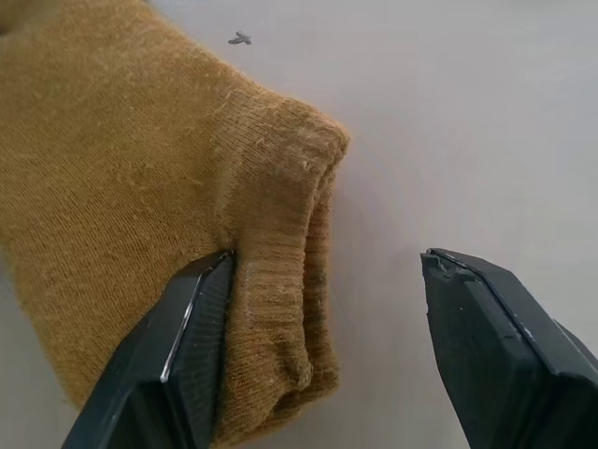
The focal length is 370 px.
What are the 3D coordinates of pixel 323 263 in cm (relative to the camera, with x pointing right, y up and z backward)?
(0.8, -1.0, -9.7)

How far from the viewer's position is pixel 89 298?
0.309ft

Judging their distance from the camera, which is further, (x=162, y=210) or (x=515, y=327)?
(x=162, y=210)

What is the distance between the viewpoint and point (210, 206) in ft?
0.334

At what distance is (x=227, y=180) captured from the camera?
99 mm

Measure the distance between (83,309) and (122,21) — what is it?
0.099 metres

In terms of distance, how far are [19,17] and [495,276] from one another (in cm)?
17.9

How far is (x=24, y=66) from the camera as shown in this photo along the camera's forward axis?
0.123 meters

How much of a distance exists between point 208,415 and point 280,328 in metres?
0.024

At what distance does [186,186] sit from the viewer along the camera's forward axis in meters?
0.105

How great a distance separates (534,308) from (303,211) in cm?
5.2

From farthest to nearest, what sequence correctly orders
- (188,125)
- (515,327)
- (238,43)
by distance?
(238,43) > (188,125) > (515,327)

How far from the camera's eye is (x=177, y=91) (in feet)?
0.374

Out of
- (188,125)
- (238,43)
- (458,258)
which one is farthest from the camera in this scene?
(238,43)

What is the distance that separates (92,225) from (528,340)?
105mm

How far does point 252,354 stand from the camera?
0.083m

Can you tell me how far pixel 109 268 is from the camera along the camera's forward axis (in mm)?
97

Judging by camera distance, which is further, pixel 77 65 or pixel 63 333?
pixel 77 65

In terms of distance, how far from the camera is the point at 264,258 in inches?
3.67

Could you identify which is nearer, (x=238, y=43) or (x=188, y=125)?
(x=188, y=125)

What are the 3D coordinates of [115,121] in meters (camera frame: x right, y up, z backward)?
(-0.056, 0.032, -0.114)

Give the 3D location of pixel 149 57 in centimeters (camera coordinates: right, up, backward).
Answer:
(-4.7, 5.5, -12.0)
